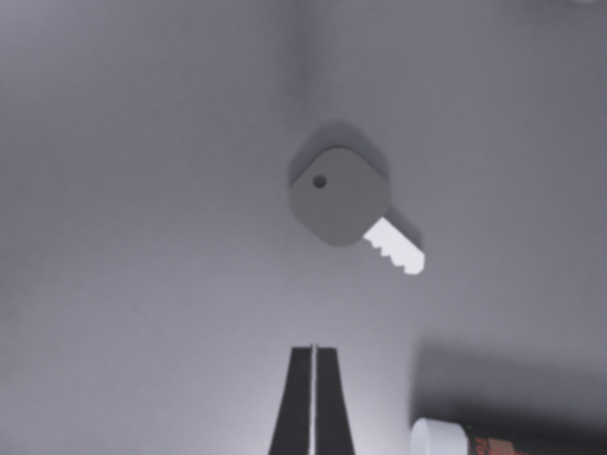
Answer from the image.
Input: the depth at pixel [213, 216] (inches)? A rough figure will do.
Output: 6 in
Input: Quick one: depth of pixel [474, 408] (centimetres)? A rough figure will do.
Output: 16 cm
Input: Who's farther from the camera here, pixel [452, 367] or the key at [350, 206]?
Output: pixel [452, 367]
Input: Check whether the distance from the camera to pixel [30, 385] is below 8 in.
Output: yep
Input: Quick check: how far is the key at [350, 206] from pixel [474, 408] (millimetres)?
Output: 87 mm
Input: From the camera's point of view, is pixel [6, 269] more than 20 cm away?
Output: nope
